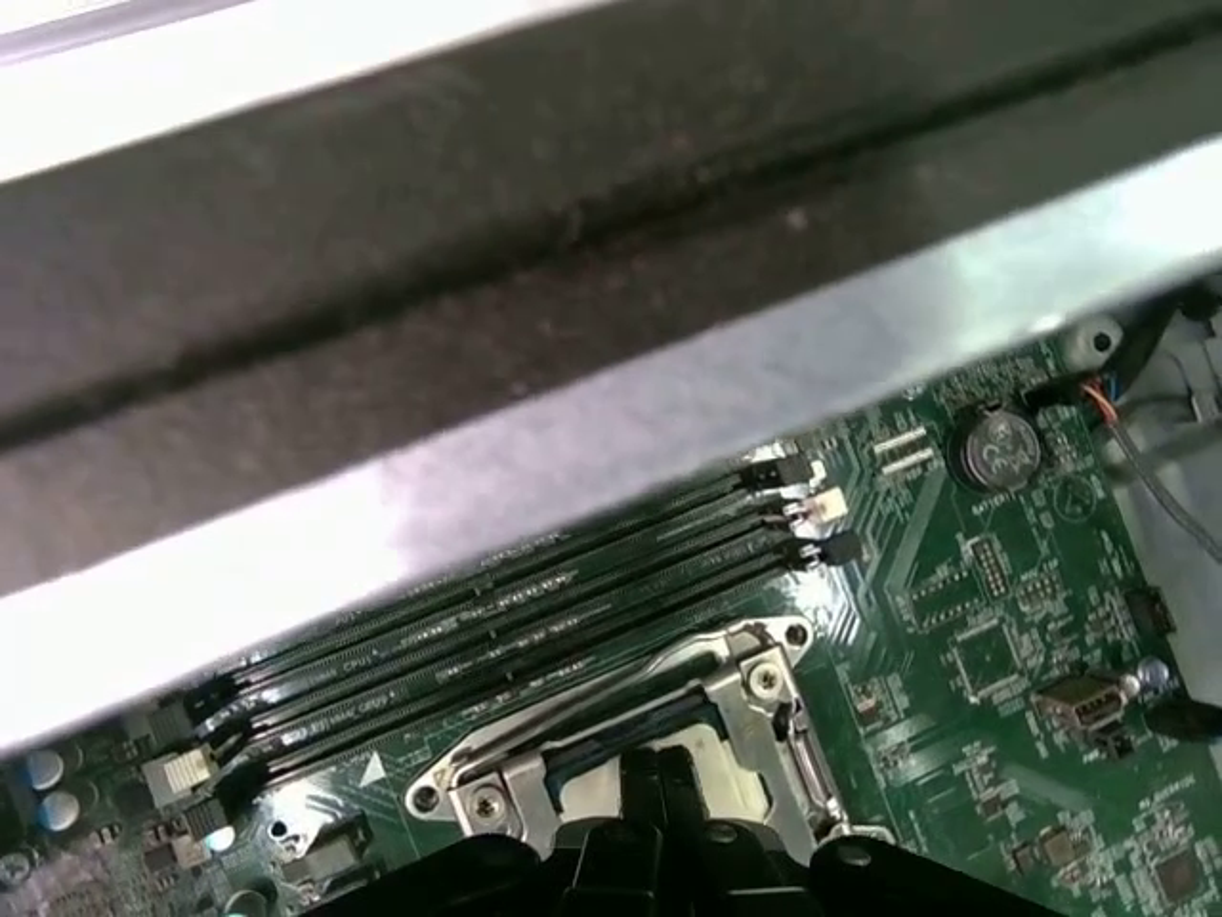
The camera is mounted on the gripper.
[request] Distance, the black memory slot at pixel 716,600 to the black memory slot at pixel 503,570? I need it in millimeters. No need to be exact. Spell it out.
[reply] fifty-one millimetres
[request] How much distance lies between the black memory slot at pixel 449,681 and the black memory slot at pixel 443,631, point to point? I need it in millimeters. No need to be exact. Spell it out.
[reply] eleven millimetres
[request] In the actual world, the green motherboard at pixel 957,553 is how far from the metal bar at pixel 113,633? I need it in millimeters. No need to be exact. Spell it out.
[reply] one hundred ninety-seven millimetres
